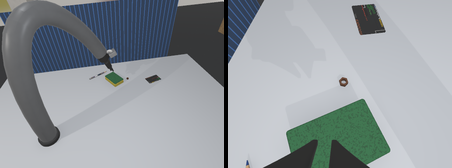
(1) Let me know whether the card at pixel (x=368, y=19) is farther from the camera than 20 inches. True or false?
Solution: False.
(2) Find the depth of the nut at pixel (x=344, y=79). Answer in inches.
Solution: 7.8 inches.
(3) Compute the depth of the sponge at pixel (x=343, y=129) in camera coordinates. Answer in inches.
Solution: 5.7 inches.
(4) What distance separates point (x=237, y=134) from the camera (inches)?
Solution: 6.5 inches.
(5) how far apart the card at pixel (x=368, y=19) and the sponge at pixel (x=343, y=129)
Answer in inches.
Solution: 9.0 inches.
(6) What's the depth to point (x=284, y=5) (inches)?
Solution: 10.6 inches.
(7) need distance point (x=306, y=113) to the nut at pixel (x=344, y=79)
Answer in inches.
Solution: 3.1 inches.
(8) Guess how far point (x=228, y=136) is from the lens. Answer in inches.
Solution: 6.5 inches.
